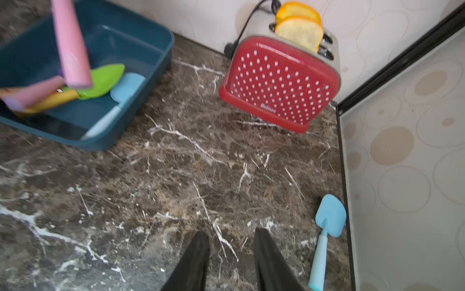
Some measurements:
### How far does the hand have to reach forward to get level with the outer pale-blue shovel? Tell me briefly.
Close to 22.0 cm.

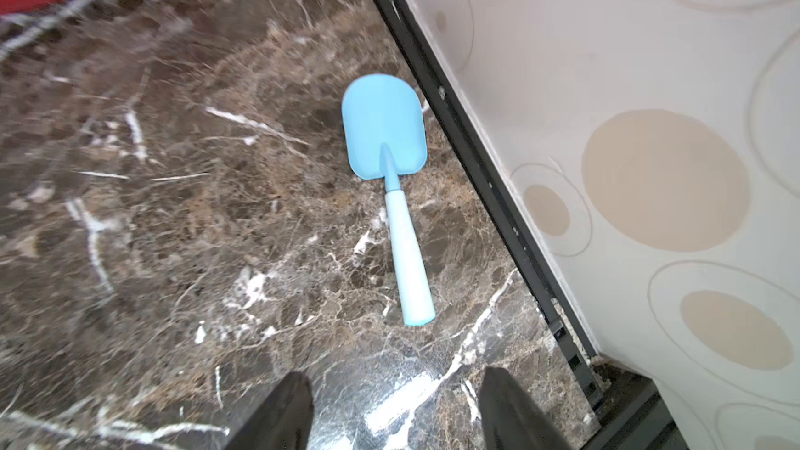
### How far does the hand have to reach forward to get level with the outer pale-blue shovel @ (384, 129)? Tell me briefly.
Close to 20.3 cm.

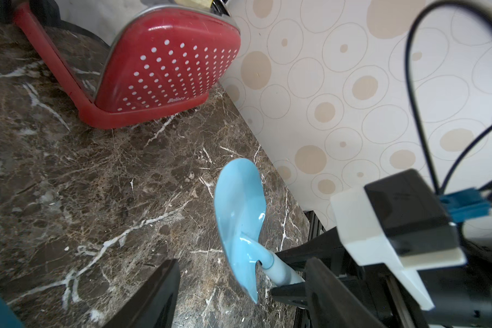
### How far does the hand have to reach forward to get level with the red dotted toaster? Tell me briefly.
Close to 20.4 cm.

